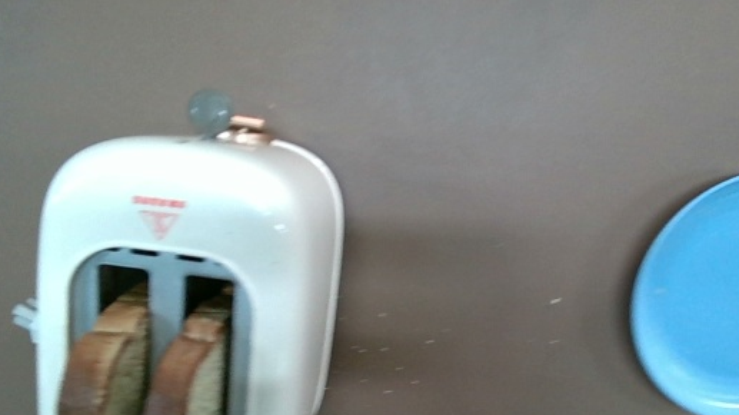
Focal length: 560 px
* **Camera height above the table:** 42 cm
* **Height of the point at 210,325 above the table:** 16 cm
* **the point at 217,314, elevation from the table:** 16 cm
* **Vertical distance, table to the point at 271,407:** 16 cm
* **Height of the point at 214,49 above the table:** 0 cm
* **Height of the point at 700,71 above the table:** 0 cm
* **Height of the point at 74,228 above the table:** 16 cm
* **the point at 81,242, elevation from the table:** 16 cm
